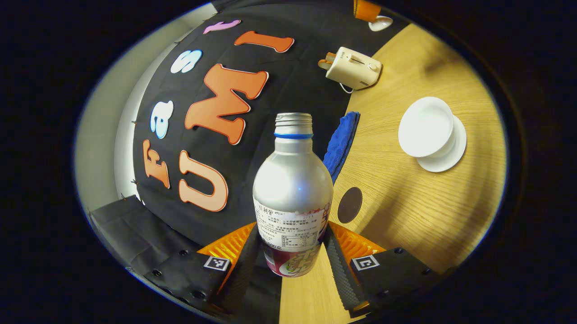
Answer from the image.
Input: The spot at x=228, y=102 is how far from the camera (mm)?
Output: 487 millimetres
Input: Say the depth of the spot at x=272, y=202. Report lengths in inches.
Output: 3.5 inches
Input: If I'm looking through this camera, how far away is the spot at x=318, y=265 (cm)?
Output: 28.2 centimetres
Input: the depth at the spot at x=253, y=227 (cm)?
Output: 12.6 centimetres
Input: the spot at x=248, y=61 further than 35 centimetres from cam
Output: yes
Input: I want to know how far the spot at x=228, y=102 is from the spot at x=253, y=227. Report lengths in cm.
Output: 54.1 centimetres
